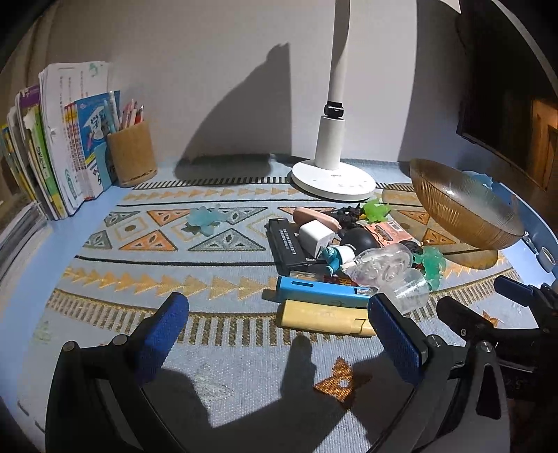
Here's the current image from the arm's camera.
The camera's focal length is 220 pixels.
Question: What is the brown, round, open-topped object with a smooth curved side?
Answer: It is a bowl, tipped up on its side.

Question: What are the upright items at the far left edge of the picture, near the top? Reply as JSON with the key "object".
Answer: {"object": "books and magazines"}

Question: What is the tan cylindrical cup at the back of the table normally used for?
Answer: It is normally used for holding pens and pencils.

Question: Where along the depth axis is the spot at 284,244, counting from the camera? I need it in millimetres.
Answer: About 220mm.

